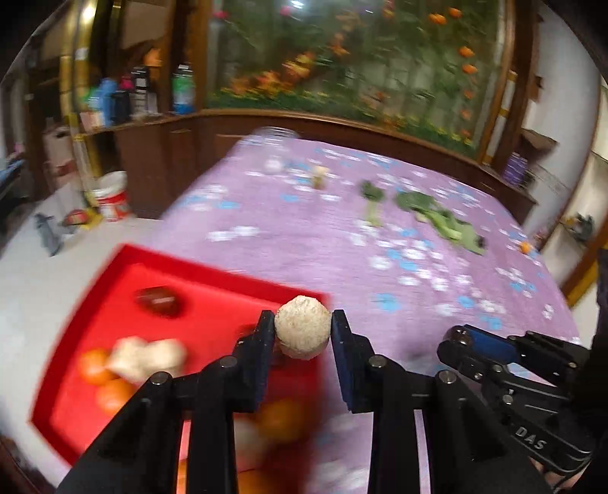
The distance separating the pale rough round fruit seen at (303, 328) and the red rectangular plastic tray seen at (213, 281) is roughly 5.5 in.
Along the camera's viewing axis, the red rectangular plastic tray seen at (213, 281) is 8.6 in out.
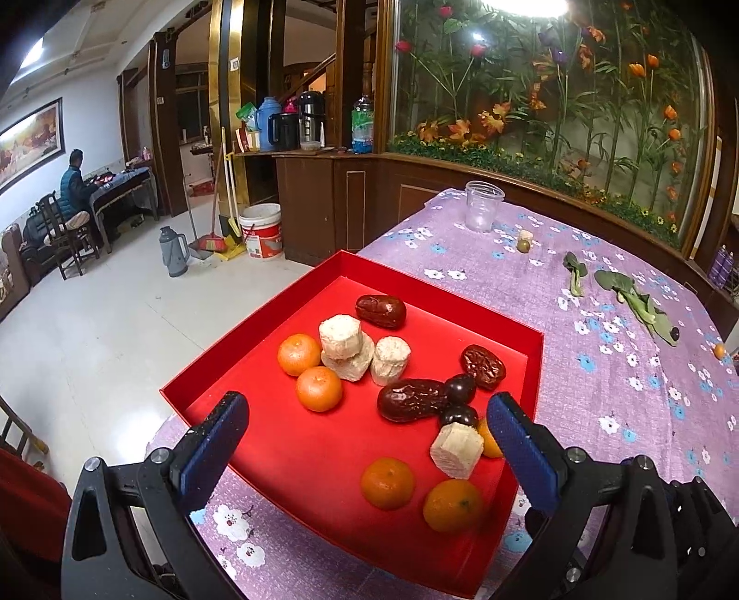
The distance separating the red tray seen at (259, 355) and point (239, 182) is roughly 78.4 in.
Along the camera's viewing axis, point (215, 115) is 59.7 in out.
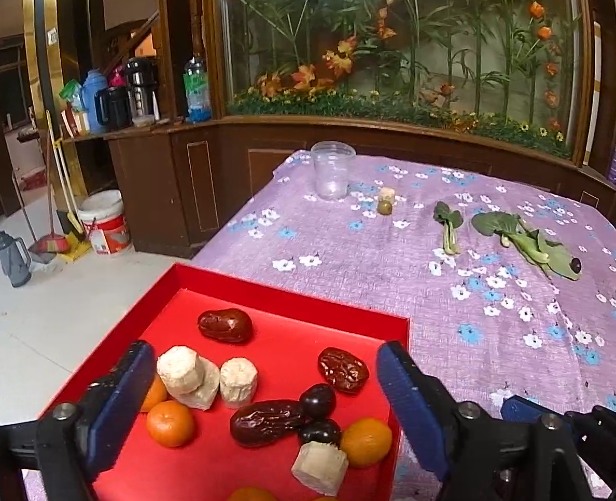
The distance separating point (176, 112) and point (157, 78) is roughly 13.1 in.
Along the camera's viewing axis, the purple flowered cloth seen at (450, 322) is 12.1 in out.
